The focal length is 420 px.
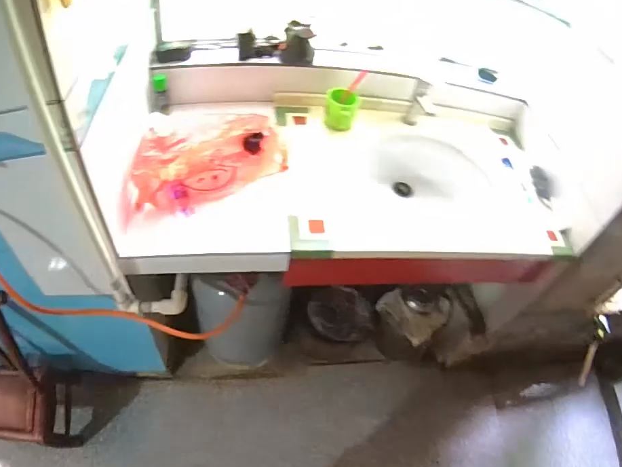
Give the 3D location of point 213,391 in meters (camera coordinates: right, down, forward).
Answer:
(-0.327, 0.526, 1.297)

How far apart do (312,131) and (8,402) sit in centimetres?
114.4

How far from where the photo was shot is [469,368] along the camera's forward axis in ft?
4.791

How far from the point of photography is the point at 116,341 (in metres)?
1.064

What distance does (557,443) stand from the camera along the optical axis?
135.7cm

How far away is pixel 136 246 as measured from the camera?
77.5 cm

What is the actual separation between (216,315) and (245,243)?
391mm

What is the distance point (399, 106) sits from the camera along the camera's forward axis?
1.124 meters

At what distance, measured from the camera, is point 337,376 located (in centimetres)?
140.3

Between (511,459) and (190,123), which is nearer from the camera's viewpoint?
(190,123)

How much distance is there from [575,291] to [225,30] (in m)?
1.315

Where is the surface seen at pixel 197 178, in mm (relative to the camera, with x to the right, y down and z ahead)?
(-242, -125, 878)

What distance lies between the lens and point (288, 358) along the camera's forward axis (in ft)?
4.446

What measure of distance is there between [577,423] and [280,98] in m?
1.749

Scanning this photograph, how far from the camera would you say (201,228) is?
2.734ft

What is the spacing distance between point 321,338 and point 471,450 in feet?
2.374

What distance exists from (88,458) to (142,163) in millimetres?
973

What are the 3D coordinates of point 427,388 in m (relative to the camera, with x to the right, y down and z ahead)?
(0.450, 0.569, 1.448)

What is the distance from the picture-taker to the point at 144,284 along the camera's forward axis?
3.045 feet
